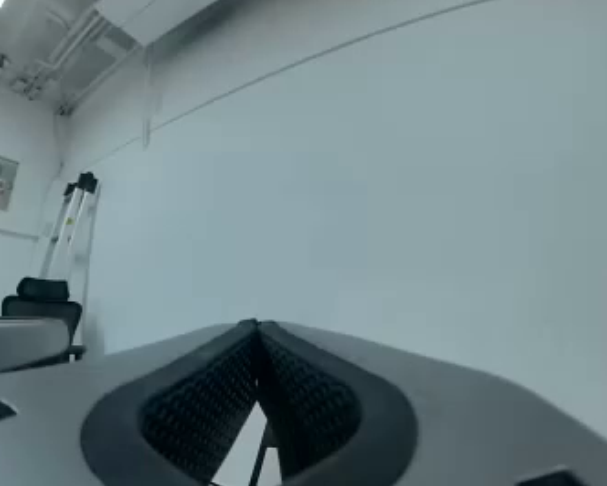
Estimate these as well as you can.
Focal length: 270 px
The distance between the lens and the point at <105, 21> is 134.6cm.
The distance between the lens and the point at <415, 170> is 96.1cm.
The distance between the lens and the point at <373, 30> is 103.6cm.
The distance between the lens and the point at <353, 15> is 108.1cm.
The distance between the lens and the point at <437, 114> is 93.2cm.
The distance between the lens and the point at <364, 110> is 104.5cm.
